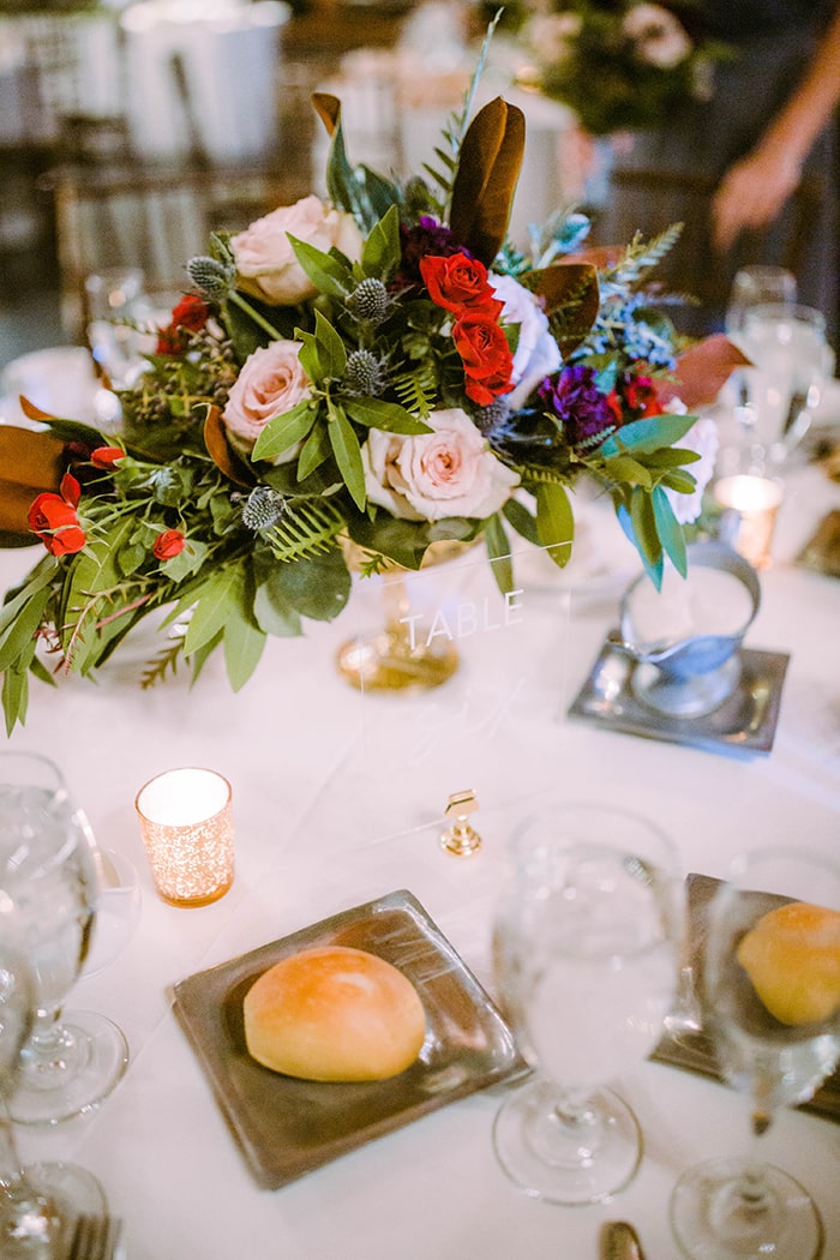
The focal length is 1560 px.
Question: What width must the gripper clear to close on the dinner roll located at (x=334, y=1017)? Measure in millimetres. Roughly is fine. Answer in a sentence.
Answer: The dinner roll located at (x=334, y=1017) measures 85 mm across.

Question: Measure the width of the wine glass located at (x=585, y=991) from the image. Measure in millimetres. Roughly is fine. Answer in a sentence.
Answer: The wine glass located at (x=585, y=991) measures 75 mm across.

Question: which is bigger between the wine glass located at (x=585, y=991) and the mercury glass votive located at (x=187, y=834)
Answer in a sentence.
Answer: When the wine glass located at (x=585, y=991) is compared to the mercury glass votive located at (x=187, y=834), the one with the greater longest dimension is the wine glass.

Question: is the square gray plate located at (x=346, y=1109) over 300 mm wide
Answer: no

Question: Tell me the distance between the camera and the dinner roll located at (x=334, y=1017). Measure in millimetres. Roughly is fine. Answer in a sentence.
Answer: Seen from the camera, the dinner roll located at (x=334, y=1017) lies at a depth of 728 mm.

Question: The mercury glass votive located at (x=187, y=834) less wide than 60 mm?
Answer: yes

